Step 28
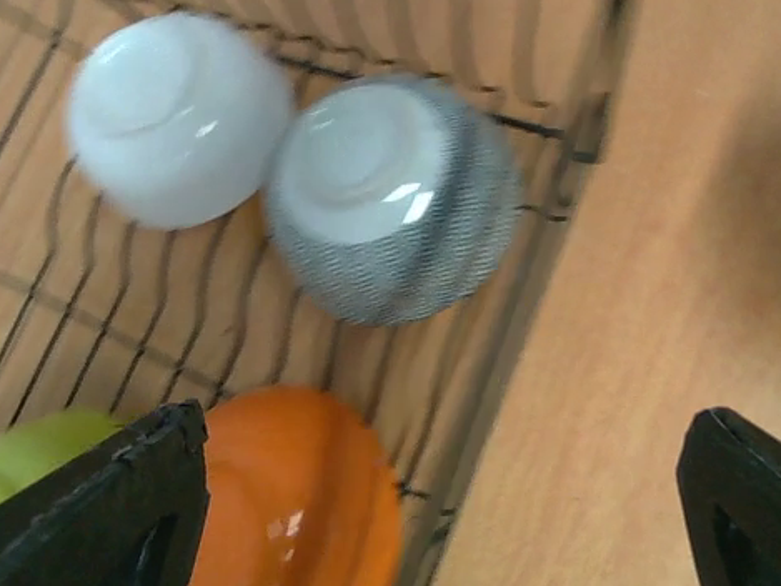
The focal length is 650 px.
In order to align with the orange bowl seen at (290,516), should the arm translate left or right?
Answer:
left
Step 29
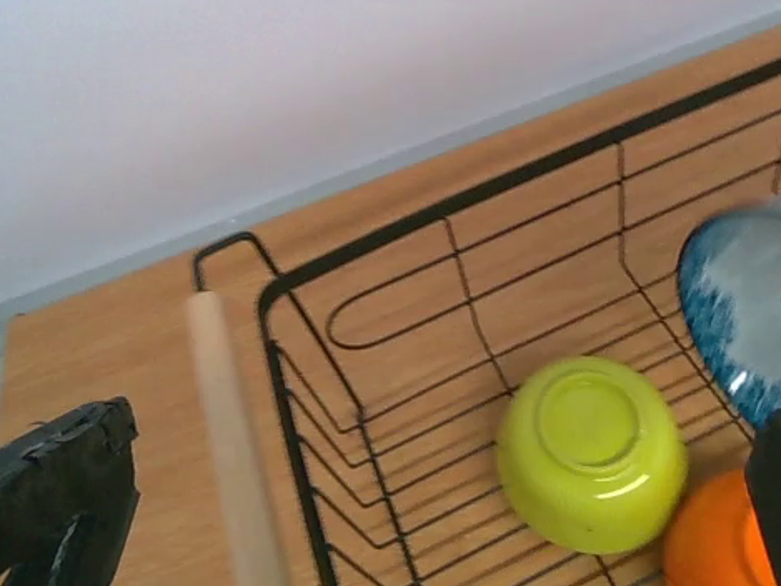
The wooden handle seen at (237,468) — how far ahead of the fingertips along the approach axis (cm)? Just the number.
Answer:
10.7
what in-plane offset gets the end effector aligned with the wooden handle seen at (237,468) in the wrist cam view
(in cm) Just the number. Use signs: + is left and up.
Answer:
+7.9, -12.3
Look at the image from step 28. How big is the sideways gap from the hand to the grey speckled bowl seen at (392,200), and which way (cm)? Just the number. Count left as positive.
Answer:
+2.1
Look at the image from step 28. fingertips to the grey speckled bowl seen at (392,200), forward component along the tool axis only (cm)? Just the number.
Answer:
15.0
